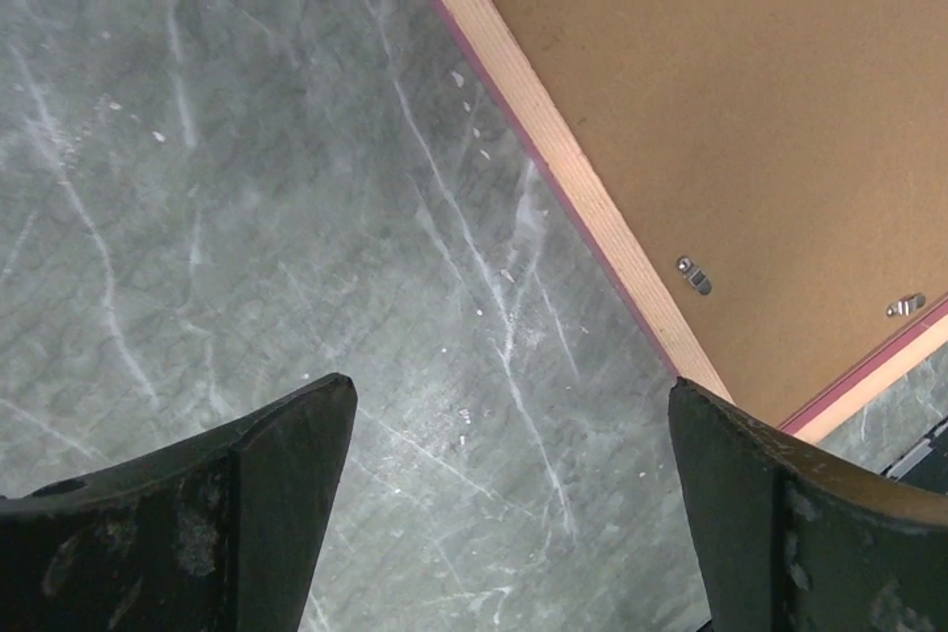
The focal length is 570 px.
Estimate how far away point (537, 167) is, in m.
0.24
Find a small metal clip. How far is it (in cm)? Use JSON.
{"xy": [690, 270], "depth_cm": 25.9}
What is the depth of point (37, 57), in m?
0.19
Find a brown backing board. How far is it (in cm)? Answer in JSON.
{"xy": [834, 144], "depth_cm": 26.5}
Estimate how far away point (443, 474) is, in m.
0.27
